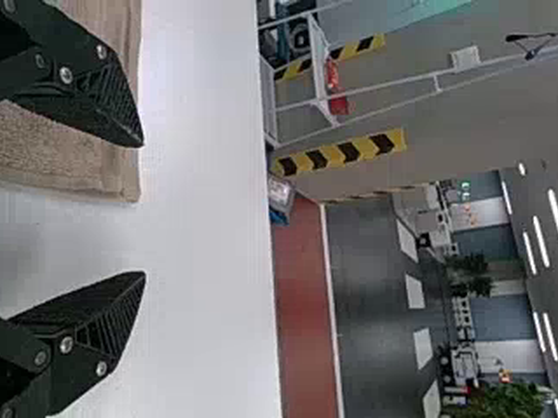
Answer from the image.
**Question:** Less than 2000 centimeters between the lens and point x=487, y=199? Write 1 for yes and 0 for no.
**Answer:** 1

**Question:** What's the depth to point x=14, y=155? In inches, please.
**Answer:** Around 7.2 inches

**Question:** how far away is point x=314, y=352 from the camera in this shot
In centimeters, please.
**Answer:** Around 251.8 centimeters

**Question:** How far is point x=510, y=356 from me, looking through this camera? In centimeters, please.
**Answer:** Around 1174.3 centimeters

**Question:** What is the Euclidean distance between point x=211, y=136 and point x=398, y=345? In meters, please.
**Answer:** Around 5.092 meters

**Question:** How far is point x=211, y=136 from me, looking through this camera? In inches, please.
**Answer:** Around 13.8 inches

